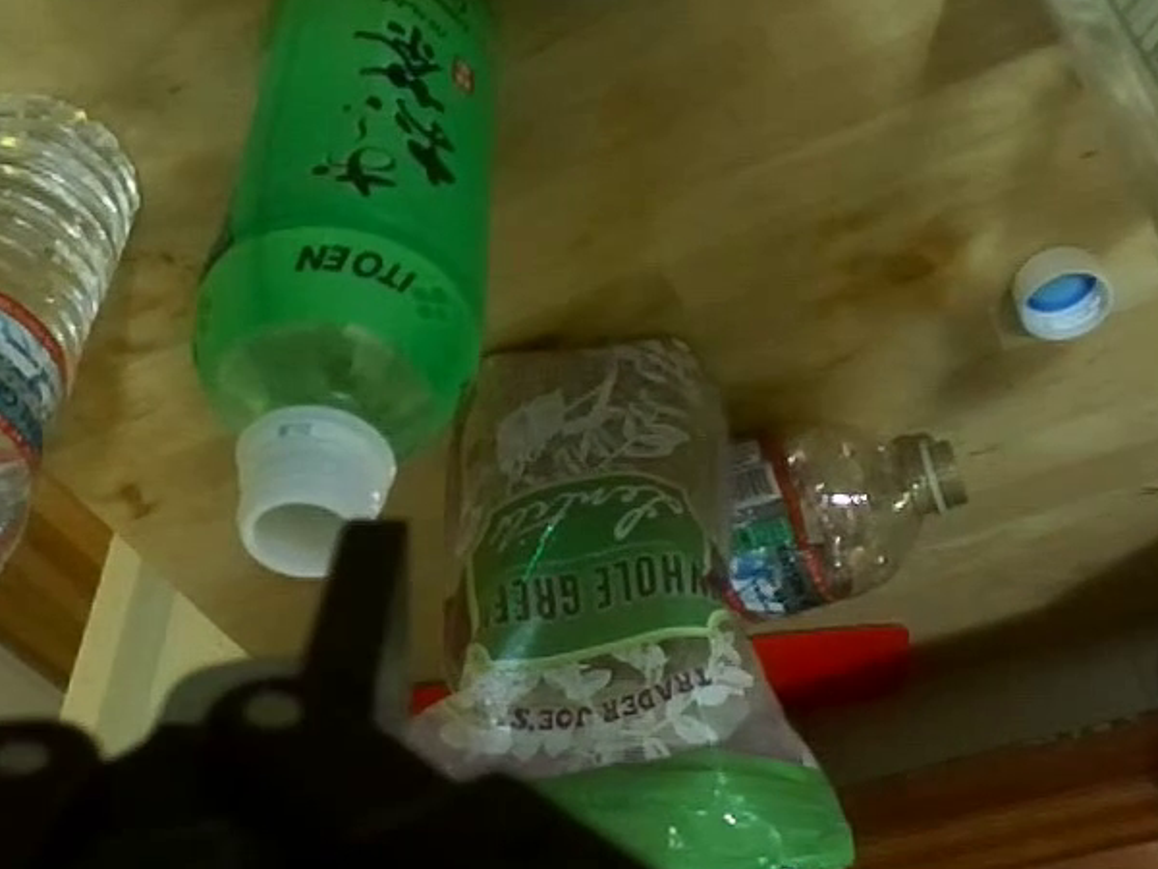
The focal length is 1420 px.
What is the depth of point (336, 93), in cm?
32.9
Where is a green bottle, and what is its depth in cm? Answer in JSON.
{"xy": [346, 279], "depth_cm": 28.8}
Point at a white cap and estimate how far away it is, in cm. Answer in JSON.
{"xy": [313, 452], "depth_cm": 26.7}
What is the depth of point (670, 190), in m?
0.466
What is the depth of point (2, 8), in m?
0.423
